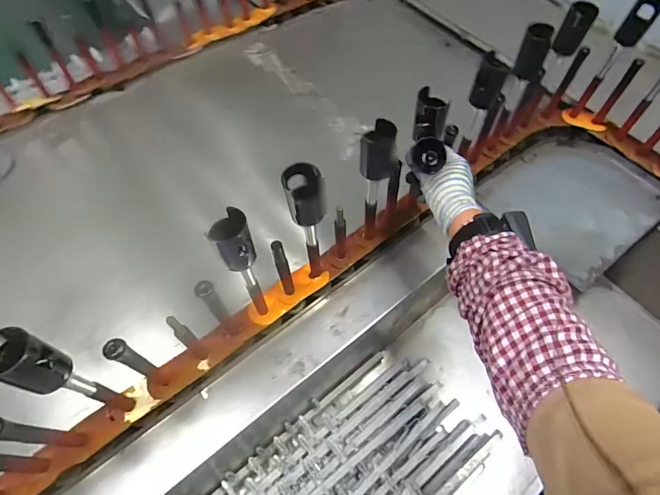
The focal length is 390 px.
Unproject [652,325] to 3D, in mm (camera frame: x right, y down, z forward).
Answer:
(638, 154, 733)

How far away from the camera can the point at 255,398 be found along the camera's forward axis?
22.22 inches

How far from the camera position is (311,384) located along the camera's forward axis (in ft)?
2.22

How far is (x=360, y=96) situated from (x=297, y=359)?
2.351 feet

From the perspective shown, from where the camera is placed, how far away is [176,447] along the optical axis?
557 mm

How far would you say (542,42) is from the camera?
53.9 cm

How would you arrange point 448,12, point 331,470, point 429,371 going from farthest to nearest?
point 448,12 > point 429,371 > point 331,470

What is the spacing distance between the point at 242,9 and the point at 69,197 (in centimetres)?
57.3

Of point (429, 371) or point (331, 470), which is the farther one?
point (429, 371)

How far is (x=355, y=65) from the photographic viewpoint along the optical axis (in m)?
1.00

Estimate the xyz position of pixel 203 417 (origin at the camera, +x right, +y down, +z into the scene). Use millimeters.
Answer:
(-182, 246, 576)

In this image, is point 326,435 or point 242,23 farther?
point 242,23

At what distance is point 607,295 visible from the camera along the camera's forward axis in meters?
0.77

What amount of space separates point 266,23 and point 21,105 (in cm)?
54.3

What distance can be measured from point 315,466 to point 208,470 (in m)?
0.17

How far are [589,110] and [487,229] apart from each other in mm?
510

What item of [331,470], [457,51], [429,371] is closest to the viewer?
[331,470]

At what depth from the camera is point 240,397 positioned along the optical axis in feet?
1.88

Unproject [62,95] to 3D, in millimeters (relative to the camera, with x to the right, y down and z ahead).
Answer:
(-528, -300, 828)

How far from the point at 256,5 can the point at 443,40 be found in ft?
1.47

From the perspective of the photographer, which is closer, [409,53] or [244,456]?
[244,456]

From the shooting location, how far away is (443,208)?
0.49 m

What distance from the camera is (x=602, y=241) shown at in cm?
62.4
